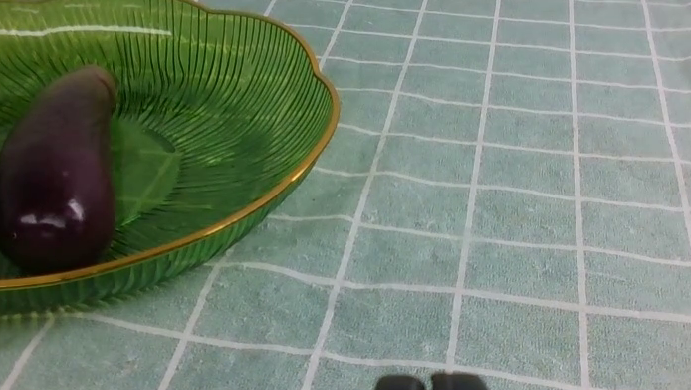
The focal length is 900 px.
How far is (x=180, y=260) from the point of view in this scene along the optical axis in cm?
32.9

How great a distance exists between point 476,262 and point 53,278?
0.532ft

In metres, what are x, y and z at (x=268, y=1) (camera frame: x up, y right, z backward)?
(0.126, -0.050, -0.595)

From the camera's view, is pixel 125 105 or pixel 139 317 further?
pixel 125 105

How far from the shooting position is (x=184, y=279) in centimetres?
35.6

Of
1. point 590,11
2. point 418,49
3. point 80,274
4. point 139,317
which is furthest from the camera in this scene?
point 590,11

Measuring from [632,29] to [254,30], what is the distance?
24.7 cm

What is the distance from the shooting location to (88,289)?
1.036ft

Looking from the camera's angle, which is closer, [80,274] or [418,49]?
[80,274]

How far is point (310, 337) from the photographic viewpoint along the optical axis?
33.1 cm

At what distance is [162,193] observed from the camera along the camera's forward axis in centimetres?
40.8

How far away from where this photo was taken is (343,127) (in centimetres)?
45.9

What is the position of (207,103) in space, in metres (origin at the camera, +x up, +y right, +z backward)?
(0.047, -0.071, -0.471)

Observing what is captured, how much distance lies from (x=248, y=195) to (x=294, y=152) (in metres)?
0.028

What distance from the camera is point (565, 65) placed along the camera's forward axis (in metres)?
0.519

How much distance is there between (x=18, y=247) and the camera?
33.6cm

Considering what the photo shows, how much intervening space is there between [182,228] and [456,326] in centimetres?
12.6

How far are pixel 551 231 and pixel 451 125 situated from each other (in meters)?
0.099

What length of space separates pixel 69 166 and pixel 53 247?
0.036 m

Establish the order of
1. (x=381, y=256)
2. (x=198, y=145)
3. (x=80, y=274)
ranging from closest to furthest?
1. (x=80, y=274)
2. (x=381, y=256)
3. (x=198, y=145)

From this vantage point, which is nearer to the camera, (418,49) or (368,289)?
(368,289)

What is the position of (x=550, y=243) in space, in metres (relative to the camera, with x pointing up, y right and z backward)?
(-0.021, 0.087, -0.378)

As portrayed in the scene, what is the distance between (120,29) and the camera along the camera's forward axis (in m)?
0.485
